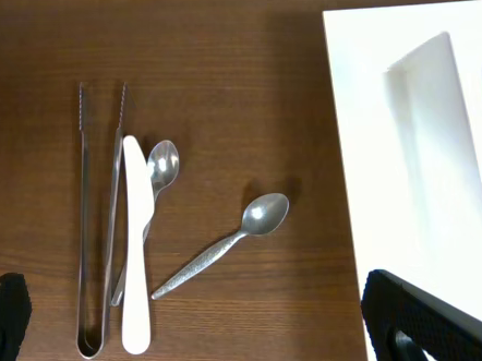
**Sideways bump of the spoon at x=266, y=209 with the gripper: leading edge is right or left, camera view?
A. left
B. right**
B

**If someone at the camera is told to take the rightmost of the two, which do they pick, the spoon at x=266, y=209 or the white plastic utensil at x=140, y=192?
A. the white plastic utensil
B. the spoon**
B

**From the camera's view, if the gripper moved a little rightward, would the space between it and the white plastic utensil at x=140, y=192 get larger or smaller?
A. larger
B. smaller**
A

